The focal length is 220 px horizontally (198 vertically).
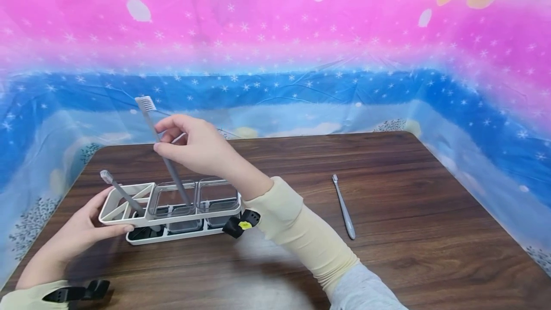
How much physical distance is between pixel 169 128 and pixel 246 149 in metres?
0.356

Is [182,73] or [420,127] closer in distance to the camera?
[182,73]

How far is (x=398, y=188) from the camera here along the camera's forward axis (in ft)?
1.870

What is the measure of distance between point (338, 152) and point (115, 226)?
554mm

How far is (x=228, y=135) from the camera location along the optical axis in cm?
66.0

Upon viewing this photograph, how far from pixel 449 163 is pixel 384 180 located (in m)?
0.221

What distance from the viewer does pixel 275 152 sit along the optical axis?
63.0 centimetres

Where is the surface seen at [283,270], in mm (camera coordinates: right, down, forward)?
(8, 238, 403)

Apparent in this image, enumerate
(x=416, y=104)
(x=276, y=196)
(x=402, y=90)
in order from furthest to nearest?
(x=416, y=104) > (x=402, y=90) > (x=276, y=196)

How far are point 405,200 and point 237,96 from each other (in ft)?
1.726

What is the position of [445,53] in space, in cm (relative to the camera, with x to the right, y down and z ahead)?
(46.2, -31.8, 60.1)

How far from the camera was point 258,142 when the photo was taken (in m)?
0.668

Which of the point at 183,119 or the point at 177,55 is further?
the point at 177,55

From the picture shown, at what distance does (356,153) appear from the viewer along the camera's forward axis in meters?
0.659

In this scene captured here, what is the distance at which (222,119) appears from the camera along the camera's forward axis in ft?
2.017

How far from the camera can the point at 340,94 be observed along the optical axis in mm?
634

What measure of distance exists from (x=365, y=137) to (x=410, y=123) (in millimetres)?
182

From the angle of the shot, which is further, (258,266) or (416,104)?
(416,104)

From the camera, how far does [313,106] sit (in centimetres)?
64.6

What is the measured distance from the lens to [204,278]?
0.389 meters

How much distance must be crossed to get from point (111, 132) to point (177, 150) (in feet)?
1.569

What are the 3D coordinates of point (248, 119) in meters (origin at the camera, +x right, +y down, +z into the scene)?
(-0.090, -0.119, 0.636)

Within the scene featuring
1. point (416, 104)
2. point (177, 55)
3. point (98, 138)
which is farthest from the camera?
point (416, 104)
